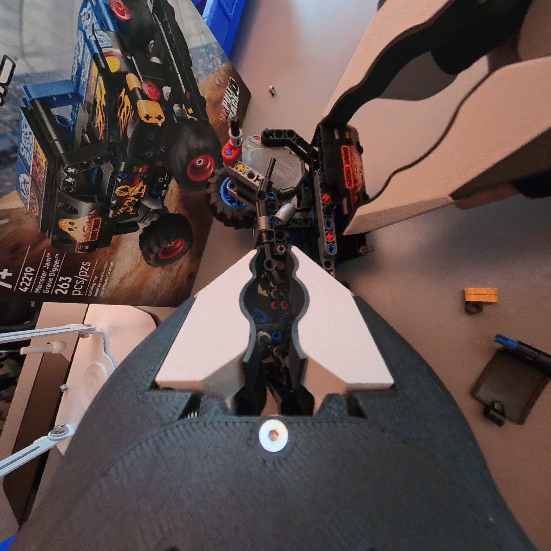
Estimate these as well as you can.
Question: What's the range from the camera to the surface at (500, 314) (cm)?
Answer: 14.2 cm

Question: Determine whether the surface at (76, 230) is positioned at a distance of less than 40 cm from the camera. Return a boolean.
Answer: true

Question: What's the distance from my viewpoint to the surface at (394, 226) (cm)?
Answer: 17.8 cm

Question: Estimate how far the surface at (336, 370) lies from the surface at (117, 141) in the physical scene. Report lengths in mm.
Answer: 211 mm

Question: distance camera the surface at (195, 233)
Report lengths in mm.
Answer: 249 mm

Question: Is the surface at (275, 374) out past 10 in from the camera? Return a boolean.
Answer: false

